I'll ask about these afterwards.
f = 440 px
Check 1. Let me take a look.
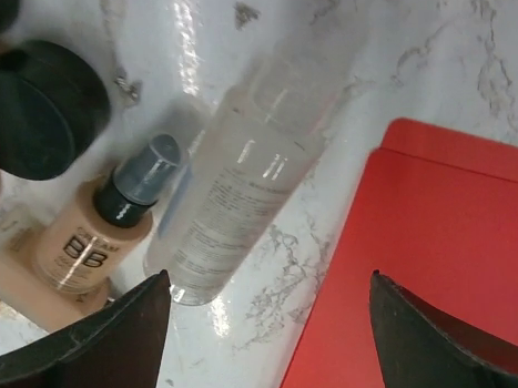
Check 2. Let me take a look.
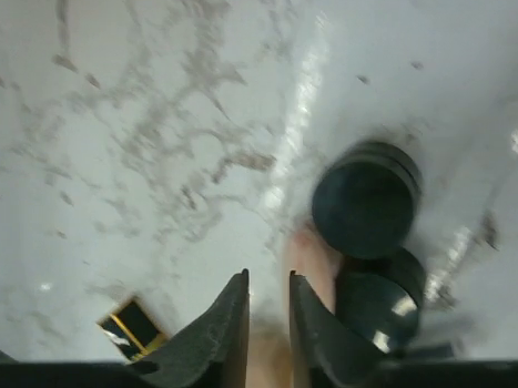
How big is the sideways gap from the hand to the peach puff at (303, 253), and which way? Right: 1.6cm.
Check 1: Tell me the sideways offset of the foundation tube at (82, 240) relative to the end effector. Left: 7.9cm.
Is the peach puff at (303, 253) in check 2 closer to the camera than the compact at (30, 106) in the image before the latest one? No.
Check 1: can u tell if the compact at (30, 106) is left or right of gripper Left.
